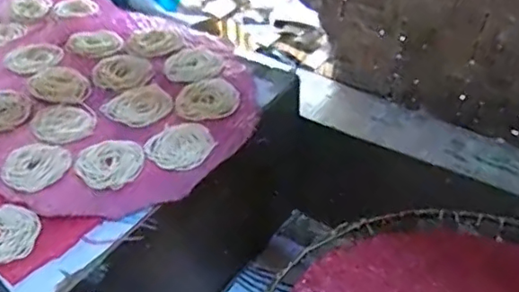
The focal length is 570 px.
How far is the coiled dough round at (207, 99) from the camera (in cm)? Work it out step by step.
Edge pixels: (174, 107), (240, 95)
Actual size: about 7.9 cm
Size in pixels = sqrt((240 - 174)^2 + (107 - 95)^2) = 67 px
Depth = focal length * actual size / size in pixels = 570 * 7.9 / 67 = 67.2 cm
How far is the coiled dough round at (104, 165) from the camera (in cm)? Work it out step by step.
Edge pixels: (73, 164), (144, 164)
Actual size: about 7.5 cm
Size in pixels = 144 - 73 = 71 px
Depth = focal length * actual size / size in pixels = 570 * 7.5 / 71 = 60.2 cm
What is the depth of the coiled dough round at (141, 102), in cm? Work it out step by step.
Edge pixels: (111, 120), (167, 92)
Actual size: about 7.4 cm
Size in pixels = sqrt((167 - 111)^2 + (120 - 92)^2) = 63 px
Depth = focal length * actual size / size in pixels = 570 * 7.4 / 63 = 67.0 cm
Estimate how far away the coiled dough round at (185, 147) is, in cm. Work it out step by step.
Edge pixels: (144, 145), (216, 145)
Actual size: about 7.8 cm
Size in pixels = 216 - 144 = 72 px
Depth = focal length * actual size / size in pixels = 570 * 7.8 / 72 = 61.8 cm
